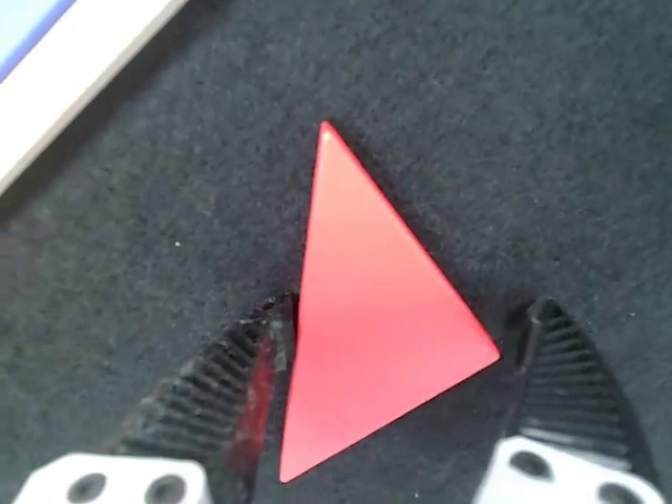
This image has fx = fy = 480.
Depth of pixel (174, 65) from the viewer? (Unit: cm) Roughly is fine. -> 9 cm
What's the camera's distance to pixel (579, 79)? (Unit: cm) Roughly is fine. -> 10 cm
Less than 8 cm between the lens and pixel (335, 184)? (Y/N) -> N
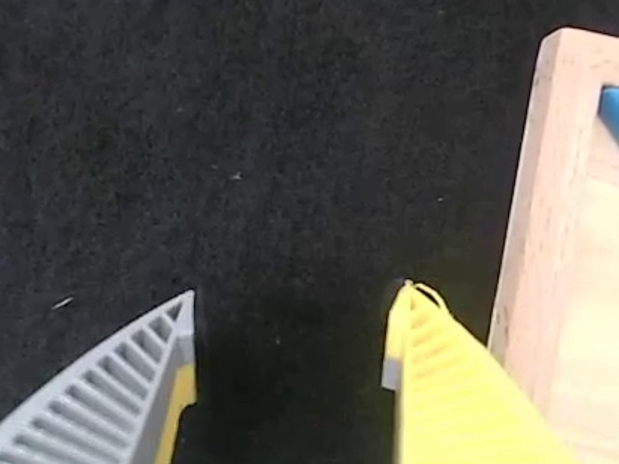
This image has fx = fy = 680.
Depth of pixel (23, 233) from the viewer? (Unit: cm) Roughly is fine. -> 13 cm
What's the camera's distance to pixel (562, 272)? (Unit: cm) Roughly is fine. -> 14 cm
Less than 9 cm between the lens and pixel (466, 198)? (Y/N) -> N
